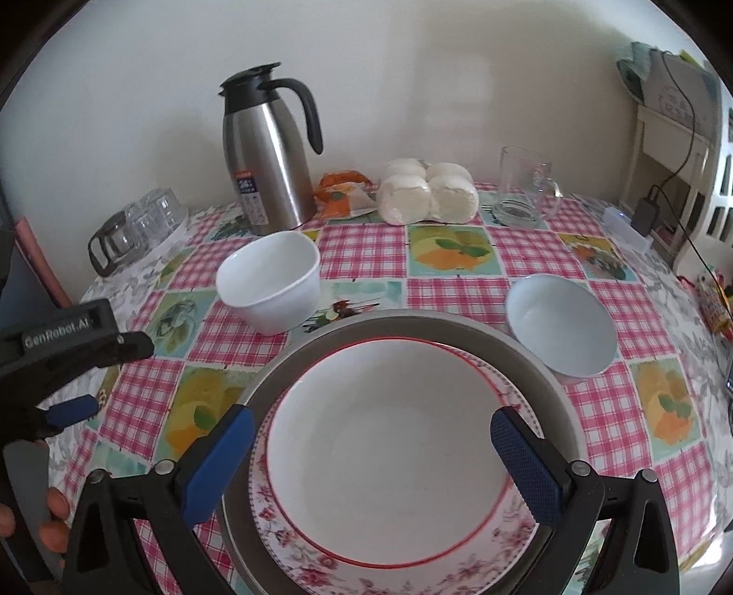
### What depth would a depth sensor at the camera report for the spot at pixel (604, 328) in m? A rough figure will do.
approx. 0.19 m

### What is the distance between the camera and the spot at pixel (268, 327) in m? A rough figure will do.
approx. 0.28 m

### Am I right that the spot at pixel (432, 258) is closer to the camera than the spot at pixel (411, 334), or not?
no

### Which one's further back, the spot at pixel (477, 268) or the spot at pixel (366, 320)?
the spot at pixel (477, 268)

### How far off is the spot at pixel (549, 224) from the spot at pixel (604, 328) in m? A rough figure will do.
approx. 0.27 m

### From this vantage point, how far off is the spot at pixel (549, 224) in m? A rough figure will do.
approx. 0.40 m

